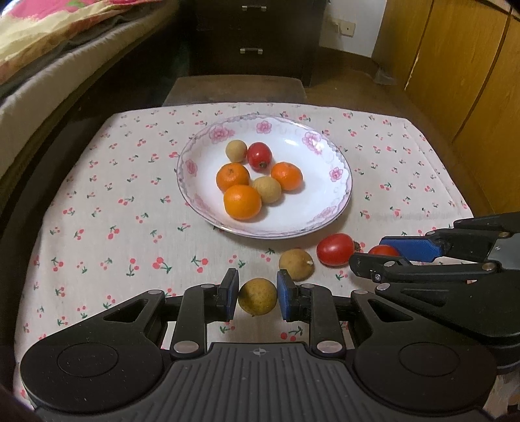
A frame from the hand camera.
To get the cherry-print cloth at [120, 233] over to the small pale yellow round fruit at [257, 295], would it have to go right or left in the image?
Right.
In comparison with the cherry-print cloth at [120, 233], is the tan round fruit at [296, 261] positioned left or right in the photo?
Right.
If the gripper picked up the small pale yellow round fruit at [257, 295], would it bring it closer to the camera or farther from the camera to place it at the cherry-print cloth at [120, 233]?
Farther.
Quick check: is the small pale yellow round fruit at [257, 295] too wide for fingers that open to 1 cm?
Yes.
